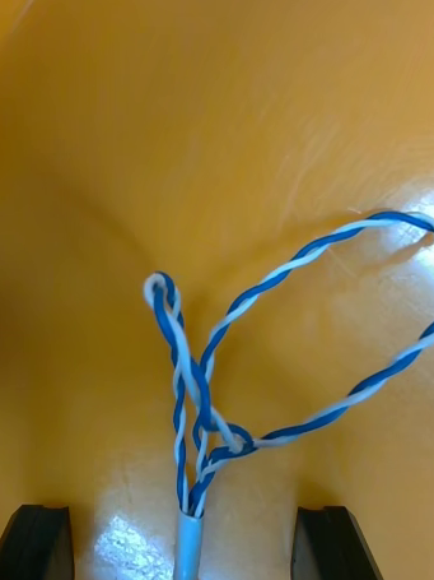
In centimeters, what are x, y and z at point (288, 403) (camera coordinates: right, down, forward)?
(1.3, 2.1, 9.7)

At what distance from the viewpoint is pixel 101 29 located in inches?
3.03

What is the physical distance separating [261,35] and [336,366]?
0.06 metres

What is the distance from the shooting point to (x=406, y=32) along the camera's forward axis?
78mm

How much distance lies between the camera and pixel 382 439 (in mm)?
99

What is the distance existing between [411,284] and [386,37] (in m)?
0.04

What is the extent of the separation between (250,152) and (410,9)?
0.105 ft

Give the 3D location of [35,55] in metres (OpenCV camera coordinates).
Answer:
(-0.029, -0.038, 0.078)

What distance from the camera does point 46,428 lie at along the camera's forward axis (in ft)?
0.32

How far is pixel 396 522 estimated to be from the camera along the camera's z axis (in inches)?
4.14

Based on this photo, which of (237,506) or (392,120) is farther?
(237,506)

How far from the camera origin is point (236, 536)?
106mm

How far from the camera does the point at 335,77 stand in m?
0.08

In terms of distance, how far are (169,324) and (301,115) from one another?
1.66 inches

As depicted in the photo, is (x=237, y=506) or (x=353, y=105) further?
(x=237, y=506)

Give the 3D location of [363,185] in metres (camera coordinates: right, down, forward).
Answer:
(0.024, -0.017, 0.085)

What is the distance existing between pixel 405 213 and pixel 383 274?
0.01m

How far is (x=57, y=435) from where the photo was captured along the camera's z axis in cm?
9.8

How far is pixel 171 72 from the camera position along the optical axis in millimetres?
79

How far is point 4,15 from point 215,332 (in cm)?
6.3
